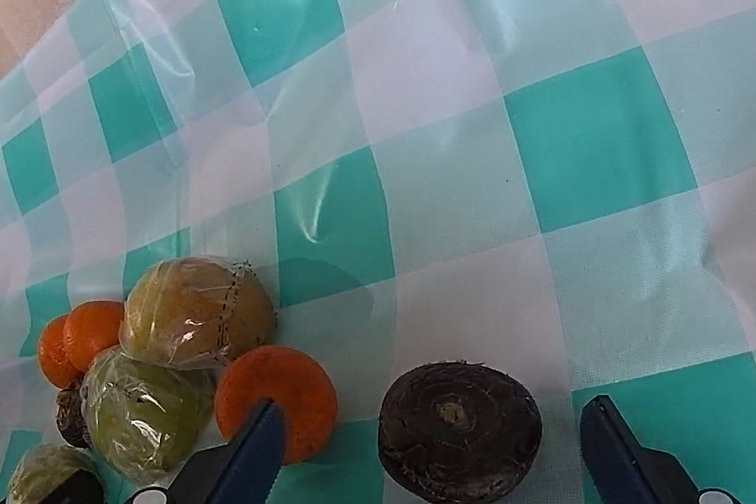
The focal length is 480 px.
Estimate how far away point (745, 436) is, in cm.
10.6
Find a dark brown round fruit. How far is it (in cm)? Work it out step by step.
Position in the image: (459, 429)
Endpoints: (382, 404), (531, 463)
Apparent span = sqrt((531 - 382)**2 + (463 - 404)**2) = 160 px
Physical span ~ 4.1 cm
Depth = focal length * physical span / apparent span = 480 * 4.1 / 160 = 12.3 cm
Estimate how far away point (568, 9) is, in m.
0.157
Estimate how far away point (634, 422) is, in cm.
12.1
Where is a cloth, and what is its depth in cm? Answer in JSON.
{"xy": [668, 100], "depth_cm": 14.4}
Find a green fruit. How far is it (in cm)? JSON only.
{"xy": [146, 415], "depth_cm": 15.1}
